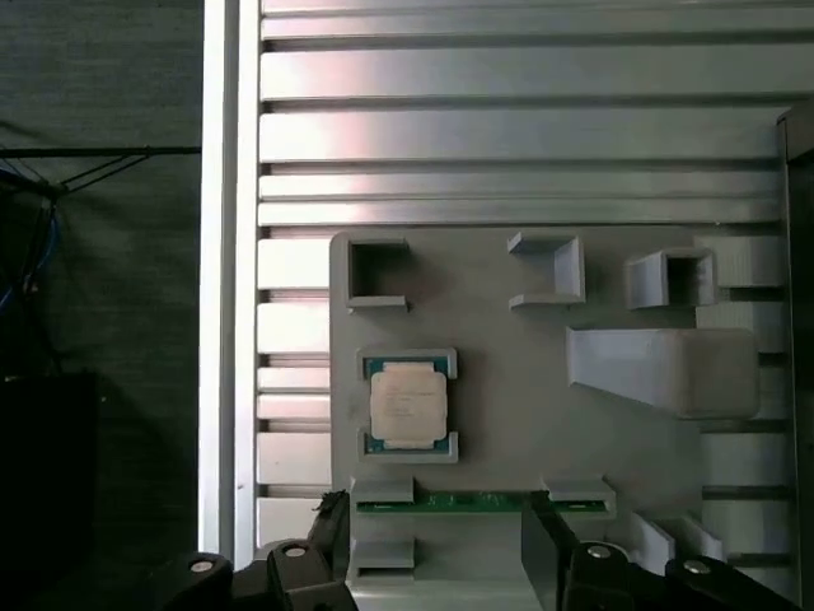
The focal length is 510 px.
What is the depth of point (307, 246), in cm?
31.4
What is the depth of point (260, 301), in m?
0.32
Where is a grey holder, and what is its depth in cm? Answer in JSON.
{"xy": [674, 276], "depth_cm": 28.5}
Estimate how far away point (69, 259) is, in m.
1.20
